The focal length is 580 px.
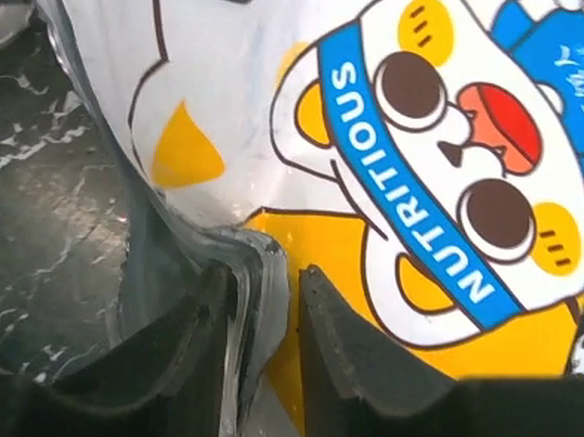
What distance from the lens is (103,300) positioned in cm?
35.0

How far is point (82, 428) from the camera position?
4.3 centimetres

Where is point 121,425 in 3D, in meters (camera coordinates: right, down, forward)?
(-0.014, 0.017, 0.046)

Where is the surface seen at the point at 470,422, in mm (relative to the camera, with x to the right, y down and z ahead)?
(12, 13, 38)

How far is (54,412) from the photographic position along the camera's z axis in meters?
0.04

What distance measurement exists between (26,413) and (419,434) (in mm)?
28

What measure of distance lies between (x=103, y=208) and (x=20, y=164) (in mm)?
52

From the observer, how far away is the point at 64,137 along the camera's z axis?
324 millimetres

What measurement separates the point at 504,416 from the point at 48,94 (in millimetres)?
329

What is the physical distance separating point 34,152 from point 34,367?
131 millimetres

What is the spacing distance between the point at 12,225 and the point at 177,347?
277 mm

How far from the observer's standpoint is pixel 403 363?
0.09 metres

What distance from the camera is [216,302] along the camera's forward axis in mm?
119

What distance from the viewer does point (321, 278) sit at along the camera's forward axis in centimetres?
13.4

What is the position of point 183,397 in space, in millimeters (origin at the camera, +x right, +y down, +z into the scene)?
(-14, 24, 77)

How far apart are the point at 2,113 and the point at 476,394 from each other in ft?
1.09

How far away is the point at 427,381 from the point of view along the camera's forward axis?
79mm

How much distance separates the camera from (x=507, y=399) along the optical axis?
1.33 inches
